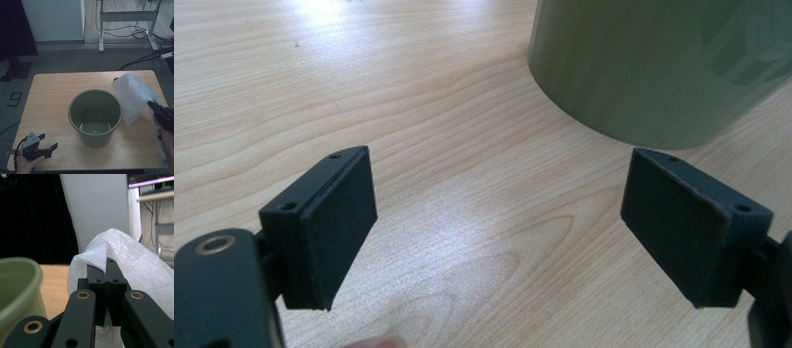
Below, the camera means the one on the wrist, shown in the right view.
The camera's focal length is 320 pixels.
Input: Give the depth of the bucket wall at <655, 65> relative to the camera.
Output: 0.169 m
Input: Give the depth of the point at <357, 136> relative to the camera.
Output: 0.185 m
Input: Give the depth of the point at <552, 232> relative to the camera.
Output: 0.165 m
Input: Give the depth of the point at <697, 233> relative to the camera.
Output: 0.075 m
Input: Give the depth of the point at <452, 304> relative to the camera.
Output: 0.137 m
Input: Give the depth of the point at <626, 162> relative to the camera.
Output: 0.203 m
